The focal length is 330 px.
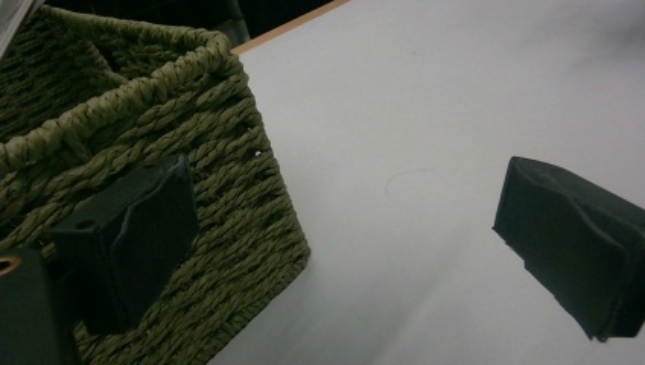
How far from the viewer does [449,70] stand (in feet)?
1.041

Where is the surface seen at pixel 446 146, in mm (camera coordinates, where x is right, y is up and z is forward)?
(88, 26, 233)

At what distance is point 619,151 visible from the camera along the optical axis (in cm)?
19.9

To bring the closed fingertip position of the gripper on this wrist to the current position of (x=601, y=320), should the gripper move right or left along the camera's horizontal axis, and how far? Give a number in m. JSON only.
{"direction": "right", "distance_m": 0.044}

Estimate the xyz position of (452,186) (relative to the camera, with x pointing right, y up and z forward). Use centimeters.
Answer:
(8.0, -0.2, 20.4)

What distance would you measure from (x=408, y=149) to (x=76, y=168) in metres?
0.198

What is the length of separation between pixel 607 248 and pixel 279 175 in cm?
11.0

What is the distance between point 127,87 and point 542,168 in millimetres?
113

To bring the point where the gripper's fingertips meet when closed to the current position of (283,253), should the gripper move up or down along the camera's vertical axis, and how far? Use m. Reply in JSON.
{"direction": "down", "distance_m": 0.033}

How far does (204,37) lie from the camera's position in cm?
11.2

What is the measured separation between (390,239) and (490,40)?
0.942 ft

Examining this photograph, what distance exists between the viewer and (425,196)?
20.2cm

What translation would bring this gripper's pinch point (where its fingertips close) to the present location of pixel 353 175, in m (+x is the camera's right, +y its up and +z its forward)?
(0.012, 0.007, 0.118)

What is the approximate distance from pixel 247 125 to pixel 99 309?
3.03 inches

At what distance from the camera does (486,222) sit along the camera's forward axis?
0.589 feet

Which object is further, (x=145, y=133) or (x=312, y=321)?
(x=312, y=321)

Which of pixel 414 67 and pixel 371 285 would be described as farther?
pixel 414 67

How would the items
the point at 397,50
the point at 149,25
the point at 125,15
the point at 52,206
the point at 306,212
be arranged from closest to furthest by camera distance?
the point at 52,206 → the point at 149,25 → the point at 306,212 → the point at 397,50 → the point at 125,15

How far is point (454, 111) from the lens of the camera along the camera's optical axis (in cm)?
26.4

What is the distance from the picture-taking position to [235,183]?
12.9cm

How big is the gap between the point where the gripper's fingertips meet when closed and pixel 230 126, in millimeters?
49

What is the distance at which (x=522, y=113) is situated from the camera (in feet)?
0.805

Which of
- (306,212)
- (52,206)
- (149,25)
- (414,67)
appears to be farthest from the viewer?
(414,67)

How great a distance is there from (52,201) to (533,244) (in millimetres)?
120

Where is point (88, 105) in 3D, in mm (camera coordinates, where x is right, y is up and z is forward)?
(-62, 21, 88)

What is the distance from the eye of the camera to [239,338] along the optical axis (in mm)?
156

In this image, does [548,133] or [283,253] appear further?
[548,133]
